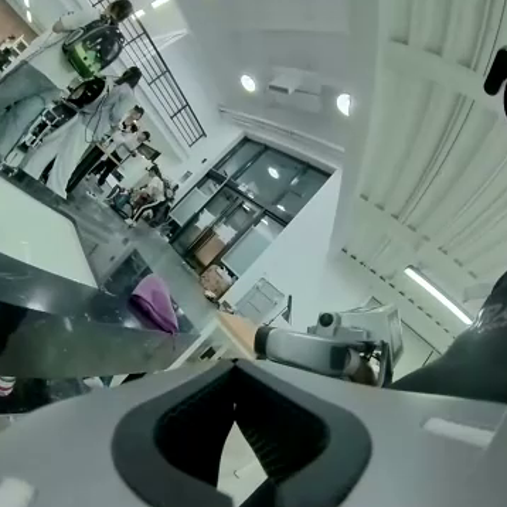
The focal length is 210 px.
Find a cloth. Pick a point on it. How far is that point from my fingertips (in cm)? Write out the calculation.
Where the fingertips would meet: pixel (245, 355), depth ≈ 11.0 cm
Cloth: pixel (155, 305), depth ≈ 43.9 cm
Ahead = object depth - fingertip depth = 43.9 - 11.0 = 32.9 cm
Right of the fingertips ≈ -16.9 cm
Down from the fingertips ≈ 5.1 cm
Straight-line distance = √(ahead² + right² + down²) = √(32.9² + (-16.9)² + 5.1²) = 37.3 cm
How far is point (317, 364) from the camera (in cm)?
15.8
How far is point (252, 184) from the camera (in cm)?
564.5
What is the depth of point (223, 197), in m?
5.734
